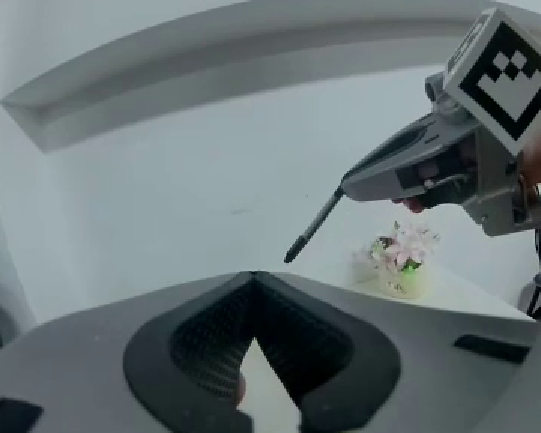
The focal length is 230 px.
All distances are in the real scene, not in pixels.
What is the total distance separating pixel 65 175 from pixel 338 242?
830 millimetres

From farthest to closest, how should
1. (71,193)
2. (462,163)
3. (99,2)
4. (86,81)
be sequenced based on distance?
(71,193), (86,81), (99,2), (462,163)

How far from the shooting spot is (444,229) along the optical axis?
61.2cm

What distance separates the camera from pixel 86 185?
0.544 meters

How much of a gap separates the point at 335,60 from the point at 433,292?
65.8cm

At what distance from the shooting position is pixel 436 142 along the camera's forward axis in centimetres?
14.7

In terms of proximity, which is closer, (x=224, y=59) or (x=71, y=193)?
(x=224, y=59)

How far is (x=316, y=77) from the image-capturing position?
50.1 centimetres

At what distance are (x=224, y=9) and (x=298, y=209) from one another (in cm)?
49.4

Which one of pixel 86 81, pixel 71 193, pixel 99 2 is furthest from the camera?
pixel 71 193

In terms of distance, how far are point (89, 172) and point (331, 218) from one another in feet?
2.283

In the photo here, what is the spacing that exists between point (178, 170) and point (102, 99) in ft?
1.027

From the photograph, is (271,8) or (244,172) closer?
(271,8)

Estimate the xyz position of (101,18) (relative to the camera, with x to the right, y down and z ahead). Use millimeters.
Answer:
(-371, -410, 292)

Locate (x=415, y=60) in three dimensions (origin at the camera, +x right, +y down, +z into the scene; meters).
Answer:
(0.435, -0.424, 0.497)

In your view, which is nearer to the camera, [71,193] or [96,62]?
[96,62]

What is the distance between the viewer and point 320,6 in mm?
366

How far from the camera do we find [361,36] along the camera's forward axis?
474mm

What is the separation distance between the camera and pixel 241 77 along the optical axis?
0.491 meters

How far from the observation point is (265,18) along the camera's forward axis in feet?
1.262

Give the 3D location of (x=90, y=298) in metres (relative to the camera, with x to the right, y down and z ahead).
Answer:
(-0.587, 0.306, 0.639)

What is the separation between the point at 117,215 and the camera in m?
0.571

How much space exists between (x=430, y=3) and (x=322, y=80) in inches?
15.26
